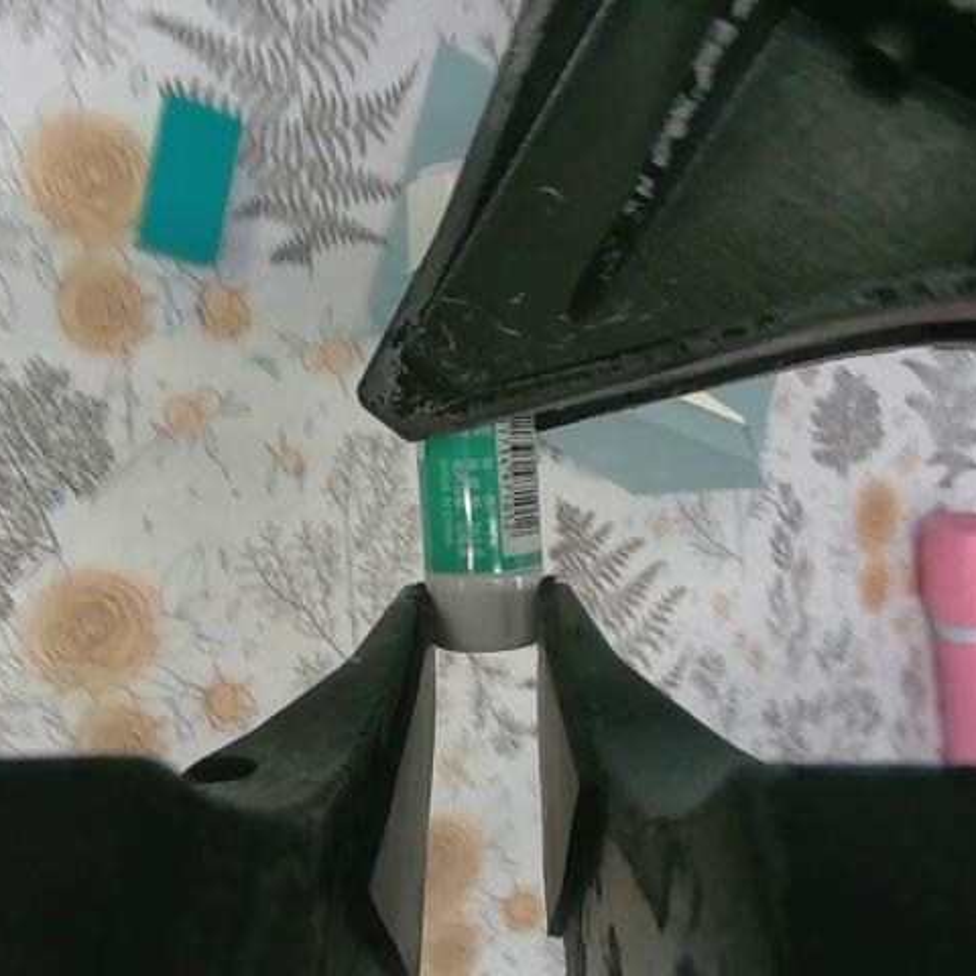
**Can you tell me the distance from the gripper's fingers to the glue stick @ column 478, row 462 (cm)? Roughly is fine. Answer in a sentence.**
Measured from the fingertips, the glue stick @ column 478, row 462 is 3 centimetres away.

